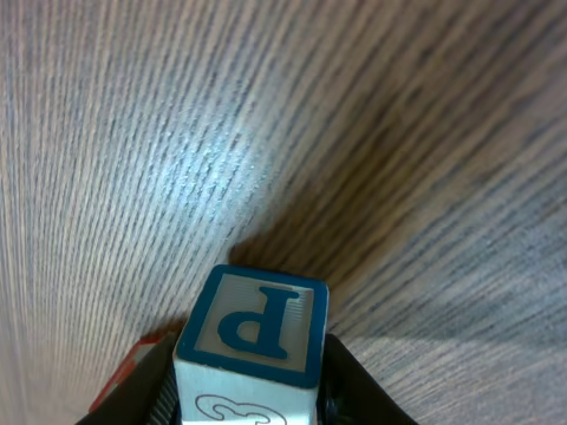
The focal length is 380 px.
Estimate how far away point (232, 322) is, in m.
0.08
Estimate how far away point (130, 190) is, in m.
0.10
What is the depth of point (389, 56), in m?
0.06
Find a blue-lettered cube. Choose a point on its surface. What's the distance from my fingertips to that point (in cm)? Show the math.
Where the fingertips would meet: at (249, 352), depth: about 9.5 cm
Blue-lettered cube: at (247, 359), depth: about 7.7 cm
Ahead = object depth - fingertip depth = 7.7 - 9.5 = -1.8 cm
Right of the fingertips: about 0.0 cm
Down from the fingertips: about -0.5 cm
Distance = sqrt(ahead^2 + right^2 + down^2) = sqrt((-1.8)^2 + 0.0^2 + (-0.5)^2) = 1.9 cm
